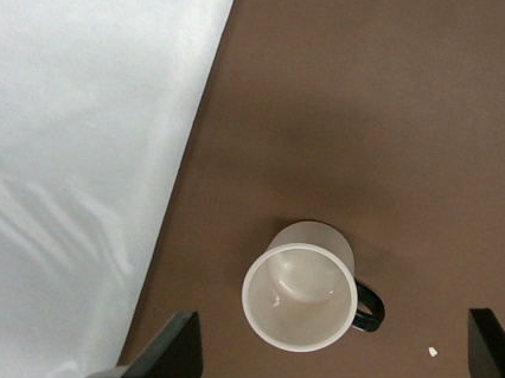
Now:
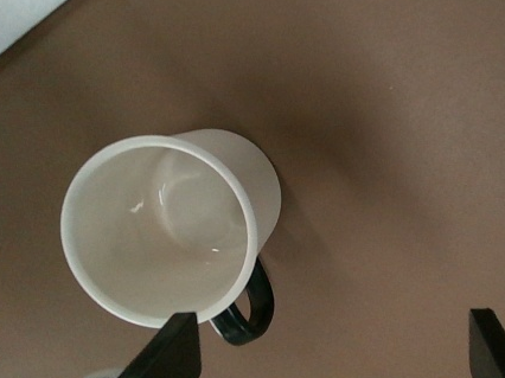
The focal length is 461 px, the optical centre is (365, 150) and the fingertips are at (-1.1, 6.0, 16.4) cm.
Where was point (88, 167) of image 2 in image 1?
[246, 291]
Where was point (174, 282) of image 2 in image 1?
[319, 320]
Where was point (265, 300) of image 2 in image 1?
[374, 300]
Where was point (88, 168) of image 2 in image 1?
[246, 292]
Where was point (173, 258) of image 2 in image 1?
[311, 309]
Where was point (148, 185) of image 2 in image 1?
[274, 282]
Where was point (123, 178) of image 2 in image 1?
[261, 286]
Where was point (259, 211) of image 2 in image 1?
[341, 257]
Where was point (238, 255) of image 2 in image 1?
[344, 287]
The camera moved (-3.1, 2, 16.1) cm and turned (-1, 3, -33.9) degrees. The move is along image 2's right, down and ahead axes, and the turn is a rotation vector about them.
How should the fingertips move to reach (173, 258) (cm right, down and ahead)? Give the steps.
Match in image 1: (311, 309)
Lens distortion: small
With the camera's turn undone = (311, 309) rotated by (1, -3, 33.9) degrees = (210, 238)
Parallax in x = 210 - 173 = 37 px
Pixels from centre = 210 - 365 = -155 px
Depth = (focal length × move right - pixels from centre × move ahead) / parallax = (461 × (-3.1) - (-155) × 16.1) / 37 = (-1429.1 - (-2495.5)) / 37 = 1066.4 / 37 = 28.8 cm
Right of the camera = (x - centre x) × depth / focal length = (173 - 365) × 28.8 / 461 = -12.0 cm
Down from the camera = (y - centre y) × depth / focal length = (258 - 150) × 28.8 / 461 = 6.7 cm
From the fingertips = (right, down, depth) - fingertips = (-12.0, 6.7, 28.8) - (-1.1, 6.0, 16.4) = (-10.9, 0.7, 12.4) cm
Between the fingers? no
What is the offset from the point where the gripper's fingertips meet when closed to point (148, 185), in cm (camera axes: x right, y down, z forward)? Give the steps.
Match in image 1: (274, 282)
Lens distortion: small
With the camera's turn undone = (274, 282) rotated by (1, -3, 33.9) degrees = (193, 195)
Parallax in x = 193 - 148 = 45 px
Pixels from centre = 193 - 365 = -172 px
Depth = (focal length × move right - pixels from centre × move ahead) / parallax = (461 × (-3.1) - (-172) × 16.1) / 45 = (-1429.1 - (-2769.2)) / 45 = 1340.1 / 45 = 29.8 cm
Right of the camera = (x - centre x) × depth / focal length = (148 - 365) × 29.8 / 461 = -14.0 cm
Down from the camera = (y - centre y) × depth / focal length = (185 - 150) × 29.8 / 461 = 2.3 cm
From the fingertips = (right, down, depth) - fingertips = (-14.0, 2.3, 29.8) - (-1.1, 6.0, 16.4) = (-12.9, -3.7, 13.4) cm
Between the fingers? no
